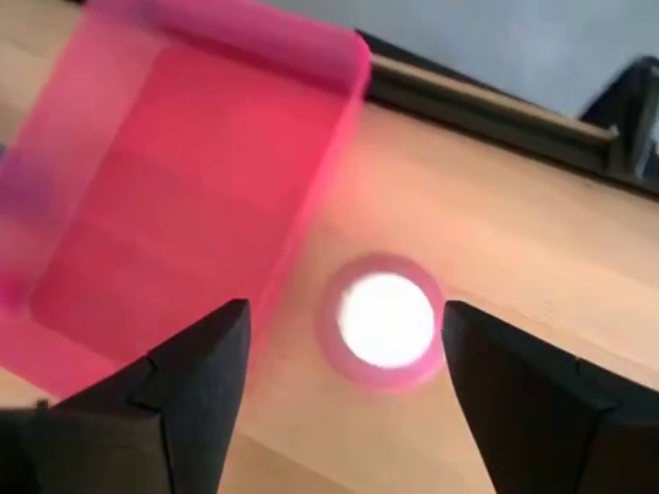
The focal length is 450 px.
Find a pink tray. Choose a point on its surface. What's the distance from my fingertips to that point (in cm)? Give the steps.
Where the fingertips would meet: at (352, 319), depth ≈ 10.9 cm
Pink tray: at (166, 169), depth ≈ 32.7 cm
Forward = object depth − fingertip depth = 32.7 − 10.9 = 21.8 cm
Right of the fingertips ≈ -11.5 cm
Down from the fingertips ≈ -7.3 cm
Straight-line distance = √(forward² + right² + down²) = √(21.8² + (-11.5)² + (-7.3)²) = 25.7 cm
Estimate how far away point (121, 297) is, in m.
0.314
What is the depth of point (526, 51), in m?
1.197
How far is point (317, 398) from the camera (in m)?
0.286
